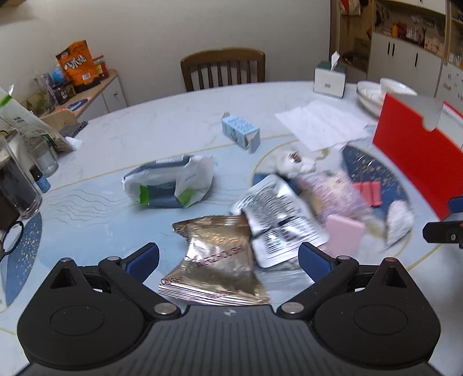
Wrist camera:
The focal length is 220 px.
Query: To widen the gap between the silver printed wrapper seen at (281, 223) and the white-green pouch by nudging only the white-green pouch, which side of the white-green pouch do you touch, left or right, in the camera's view?
(A) left
(B) right
Result: (B) right
Query: If the white-green pouch and the silver printed wrapper seen at (281, 223) were swept leftward together in the camera's view, which of the white-green pouch or the silver printed wrapper seen at (281, 223) would be at the back, liable to be bumped from behind?
(A) the silver printed wrapper
(B) the white-green pouch
Result: (A) the silver printed wrapper
Query: Once the picture is rotated 180 degrees, which would have the larger top-origin y pixel value, the white-green pouch or the gold foil wrapper seen at (217, 257)?
(A) the white-green pouch
(B) the gold foil wrapper
Result: (A) the white-green pouch
